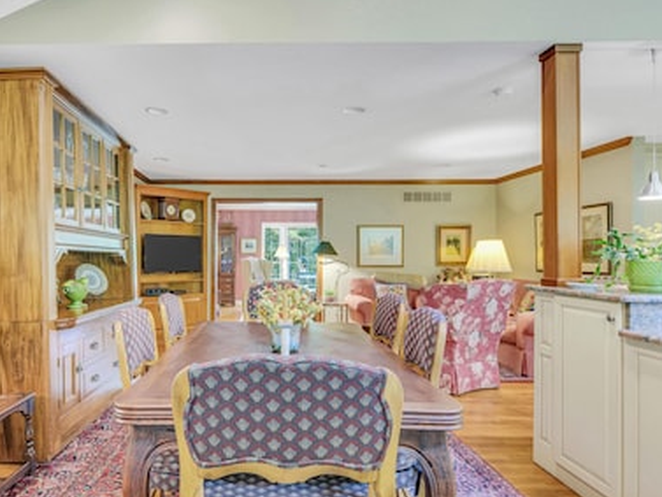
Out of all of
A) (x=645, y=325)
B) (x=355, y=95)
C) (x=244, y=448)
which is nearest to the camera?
(x=244, y=448)

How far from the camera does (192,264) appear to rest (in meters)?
6.47

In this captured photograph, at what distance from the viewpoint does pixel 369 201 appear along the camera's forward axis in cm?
779

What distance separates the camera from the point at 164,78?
300 cm

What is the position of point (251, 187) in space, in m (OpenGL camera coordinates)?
(-1.40, 1.03, -7.48)

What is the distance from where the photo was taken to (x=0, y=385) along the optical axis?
8.01 ft

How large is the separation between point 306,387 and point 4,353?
239cm

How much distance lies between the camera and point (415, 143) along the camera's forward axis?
5.27m

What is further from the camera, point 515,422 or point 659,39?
point 515,422

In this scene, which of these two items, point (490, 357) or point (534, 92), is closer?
point (534, 92)

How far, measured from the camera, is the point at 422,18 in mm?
2782

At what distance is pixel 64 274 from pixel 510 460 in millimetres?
3846

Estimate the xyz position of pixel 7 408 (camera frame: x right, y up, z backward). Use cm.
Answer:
(-175, -87, -213)

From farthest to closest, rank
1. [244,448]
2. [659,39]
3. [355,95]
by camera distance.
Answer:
[355,95], [659,39], [244,448]

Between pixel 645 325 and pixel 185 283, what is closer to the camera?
pixel 645 325

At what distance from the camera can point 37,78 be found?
2.55 metres

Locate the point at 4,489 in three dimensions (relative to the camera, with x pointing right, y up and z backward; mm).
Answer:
(-1723, -1274, -2068)

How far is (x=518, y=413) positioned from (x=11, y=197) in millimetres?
4098

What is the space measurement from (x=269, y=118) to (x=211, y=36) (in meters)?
1.51

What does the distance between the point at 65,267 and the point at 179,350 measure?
256 centimetres

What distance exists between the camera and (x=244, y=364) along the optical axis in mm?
1084

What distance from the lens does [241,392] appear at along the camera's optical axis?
109cm

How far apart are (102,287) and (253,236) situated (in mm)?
8188
